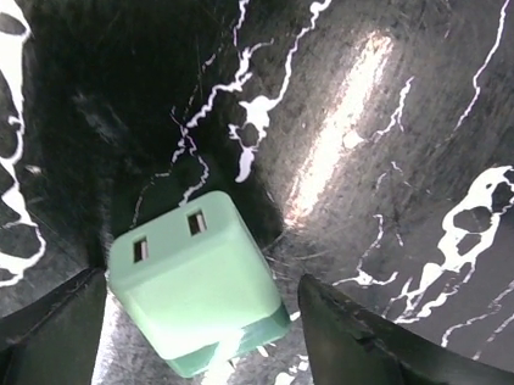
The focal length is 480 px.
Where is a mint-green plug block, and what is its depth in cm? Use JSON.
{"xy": [196, 283], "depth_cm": 12.8}
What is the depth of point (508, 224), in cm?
17.1
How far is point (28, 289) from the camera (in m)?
0.15
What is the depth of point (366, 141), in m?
0.14
